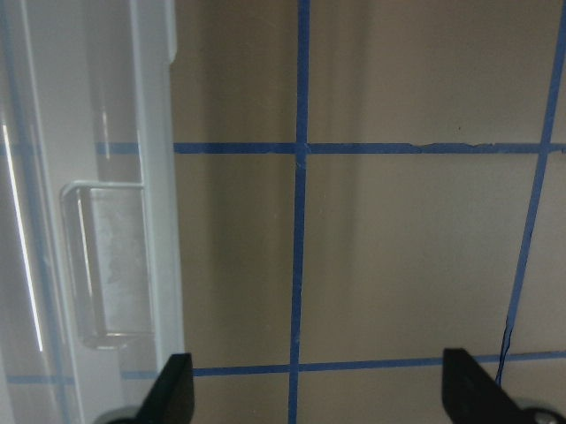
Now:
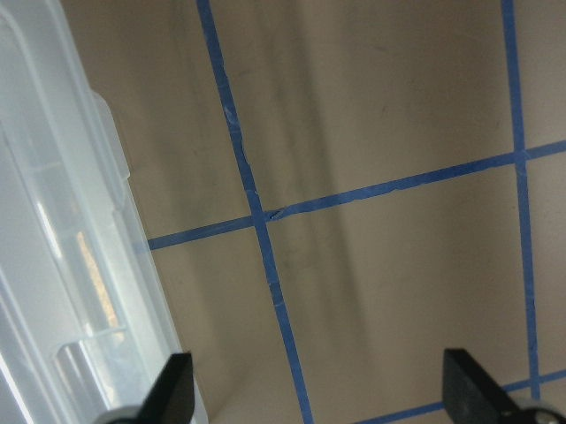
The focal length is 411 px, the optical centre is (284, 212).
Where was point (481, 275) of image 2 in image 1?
[252, 254]
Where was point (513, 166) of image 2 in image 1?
[293, 157]
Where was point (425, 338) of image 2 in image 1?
[192, 304]
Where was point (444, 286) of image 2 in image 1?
[214, 257]
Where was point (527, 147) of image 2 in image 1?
[309, 141]
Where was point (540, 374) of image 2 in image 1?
[302, 361]
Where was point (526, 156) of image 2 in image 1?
[307, 150]
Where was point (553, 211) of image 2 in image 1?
[328, 209]
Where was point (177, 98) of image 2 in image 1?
out of view
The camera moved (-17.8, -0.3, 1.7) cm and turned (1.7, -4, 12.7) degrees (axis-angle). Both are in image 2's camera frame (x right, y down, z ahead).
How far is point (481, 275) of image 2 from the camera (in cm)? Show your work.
In image 1: (252, 254)
Lens distortion: small
Without the rotation = (252, 254) rotated by (-1.7, 4, -12.7) degrees = (292, 269)
Shift in x = 292 − 481 = -189 px
Pixels from centre = 292 − 284 = 8 px
Depth = (focal length × move right − pixels from centre × move ahead) ÷ shift = (411 × (-17.8) − 8 × 1.7) ÷ (-189) = (-7315.8 − 13.6) ÷ (-189) = -7329.4 ÷ (-189) = 38.8 cm
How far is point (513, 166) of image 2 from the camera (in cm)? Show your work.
In image 1: (293, 157)
Lens distortion: small
Without the rotation = (293, 157) rotated by (-1.7, 4, -12.7) degrees = (310, 165)
Shift in x = 310 − 513 = -203 px
Pixels from centre = 310 − 284 = 26 px
Depth = (focal length × move right − pixels from centre × move ahead) ÷ shift = (411 × (-17.8) − 26 × 1.7) ÷ (-203) = (-7315.8 − 44.2) ÷ (-203) = -7360 ÷ (-203) = 36.3 cm
